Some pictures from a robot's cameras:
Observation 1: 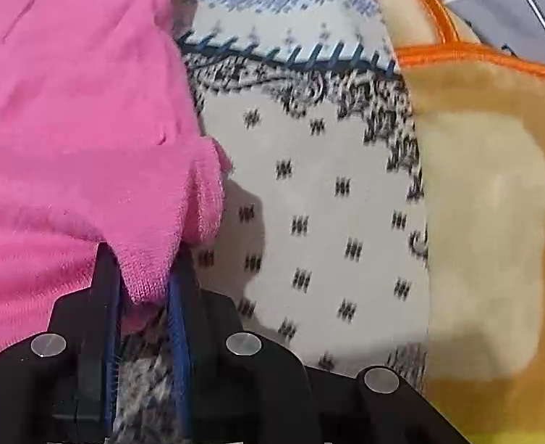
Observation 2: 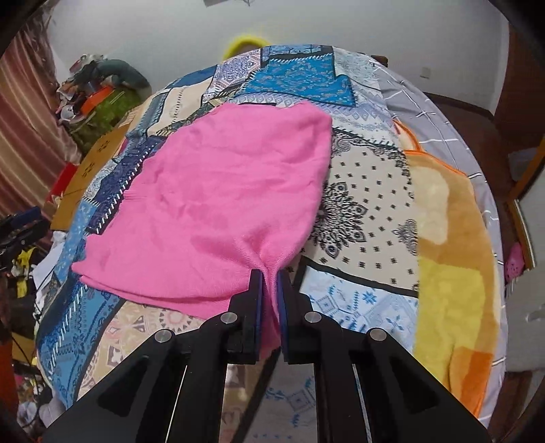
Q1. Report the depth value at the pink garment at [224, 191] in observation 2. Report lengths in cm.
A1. 21.2 cm

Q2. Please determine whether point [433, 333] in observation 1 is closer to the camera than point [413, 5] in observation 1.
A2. yep

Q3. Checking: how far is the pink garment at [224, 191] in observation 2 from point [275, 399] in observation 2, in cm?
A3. 19.0 cm

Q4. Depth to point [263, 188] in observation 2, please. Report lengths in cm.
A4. 20.8 cm

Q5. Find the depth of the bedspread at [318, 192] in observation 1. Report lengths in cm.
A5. 17.2 cm

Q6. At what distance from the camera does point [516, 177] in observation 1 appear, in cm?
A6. 17.8 cm

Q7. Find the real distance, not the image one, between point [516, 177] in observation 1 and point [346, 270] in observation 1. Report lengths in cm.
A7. 8.9 cm

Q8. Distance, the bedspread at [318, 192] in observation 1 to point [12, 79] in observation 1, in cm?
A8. 12.7 cm

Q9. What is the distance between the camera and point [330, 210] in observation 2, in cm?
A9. 22.1 cm

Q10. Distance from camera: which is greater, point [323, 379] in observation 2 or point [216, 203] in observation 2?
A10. point [216, 203] in observation 2

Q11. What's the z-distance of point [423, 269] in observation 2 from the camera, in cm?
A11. 18.8 cm

